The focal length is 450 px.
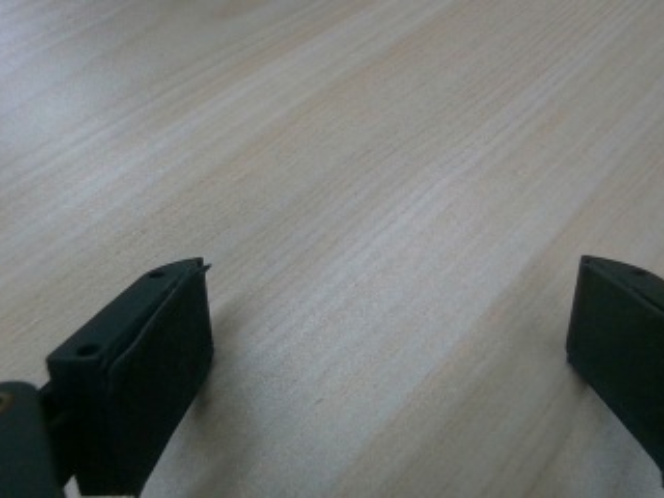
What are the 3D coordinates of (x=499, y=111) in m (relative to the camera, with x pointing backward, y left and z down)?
(-0.136, -0.052, -0.043)

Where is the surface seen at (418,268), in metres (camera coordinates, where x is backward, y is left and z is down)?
(-0.111, -0.022, 0.005)

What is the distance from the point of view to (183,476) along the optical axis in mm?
92

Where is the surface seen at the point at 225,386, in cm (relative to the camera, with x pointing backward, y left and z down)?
(-10.0, 2.3, 3.0)

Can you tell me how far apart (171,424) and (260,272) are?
1.80 inches

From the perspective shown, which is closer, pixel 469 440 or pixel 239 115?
pixel 469 440

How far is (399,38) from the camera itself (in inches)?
6.07

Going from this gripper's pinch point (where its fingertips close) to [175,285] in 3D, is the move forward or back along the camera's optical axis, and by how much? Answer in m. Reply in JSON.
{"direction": "back", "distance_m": 0.036}

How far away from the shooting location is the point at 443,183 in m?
0.124

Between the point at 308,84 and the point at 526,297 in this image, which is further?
the point at 308,84

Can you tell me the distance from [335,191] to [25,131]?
9.5 cm

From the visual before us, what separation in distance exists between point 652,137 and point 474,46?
6.3cm

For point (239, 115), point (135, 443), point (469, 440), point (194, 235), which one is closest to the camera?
point (135, 443)

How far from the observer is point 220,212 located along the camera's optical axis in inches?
4.80

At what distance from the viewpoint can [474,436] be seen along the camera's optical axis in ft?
0.304

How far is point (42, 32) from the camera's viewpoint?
161mm

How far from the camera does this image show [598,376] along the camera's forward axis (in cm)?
7.9

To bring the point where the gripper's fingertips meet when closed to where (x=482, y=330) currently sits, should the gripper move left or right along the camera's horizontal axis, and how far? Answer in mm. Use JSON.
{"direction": "right", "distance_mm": 20}

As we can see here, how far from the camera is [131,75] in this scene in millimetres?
149

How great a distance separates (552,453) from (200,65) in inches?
5.85

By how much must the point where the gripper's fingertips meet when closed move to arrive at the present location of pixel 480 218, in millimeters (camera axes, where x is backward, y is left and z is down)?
(-5, -24, -16)

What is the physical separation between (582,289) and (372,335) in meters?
0.045

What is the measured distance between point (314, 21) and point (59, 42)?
8.8 cm

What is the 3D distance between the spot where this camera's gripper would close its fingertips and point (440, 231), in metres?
0.018

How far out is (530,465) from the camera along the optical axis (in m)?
0.090

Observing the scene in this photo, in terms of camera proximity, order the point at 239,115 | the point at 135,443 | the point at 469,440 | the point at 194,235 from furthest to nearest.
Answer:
the point at 239,115 → the point at 194,235 → the point at 469,440 → the point at 135,443

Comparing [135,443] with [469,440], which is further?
[469,440]
